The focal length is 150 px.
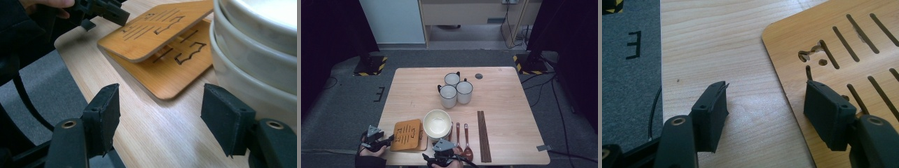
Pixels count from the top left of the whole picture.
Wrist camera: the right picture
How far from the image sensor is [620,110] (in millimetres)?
727

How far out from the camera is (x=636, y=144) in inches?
26.51

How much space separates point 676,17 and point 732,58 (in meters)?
0.075

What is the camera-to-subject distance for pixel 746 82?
12.3 cm

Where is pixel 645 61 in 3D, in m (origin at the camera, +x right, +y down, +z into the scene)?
(-0.590, -0.124, 0.846)

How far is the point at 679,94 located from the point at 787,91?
0.083 m

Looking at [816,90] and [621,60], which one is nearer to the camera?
[816,90]

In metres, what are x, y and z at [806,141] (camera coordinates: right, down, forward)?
(0.038, 0.040, 0.104)

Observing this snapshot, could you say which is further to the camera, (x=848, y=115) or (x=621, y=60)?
(x=621, y=60)

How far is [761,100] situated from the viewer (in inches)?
4.60

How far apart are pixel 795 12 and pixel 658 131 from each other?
2.547ft

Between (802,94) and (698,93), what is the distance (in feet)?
0.263

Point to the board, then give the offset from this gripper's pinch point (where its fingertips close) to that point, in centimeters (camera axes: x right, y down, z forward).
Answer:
(847, 42), offset (6.9, -4.1, 0.9)

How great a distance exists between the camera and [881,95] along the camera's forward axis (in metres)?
0.106

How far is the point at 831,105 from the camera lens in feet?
0.225

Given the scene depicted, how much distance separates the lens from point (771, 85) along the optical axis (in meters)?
0.123

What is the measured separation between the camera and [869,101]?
101 mm

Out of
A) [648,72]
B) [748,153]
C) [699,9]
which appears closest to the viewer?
[748,153]
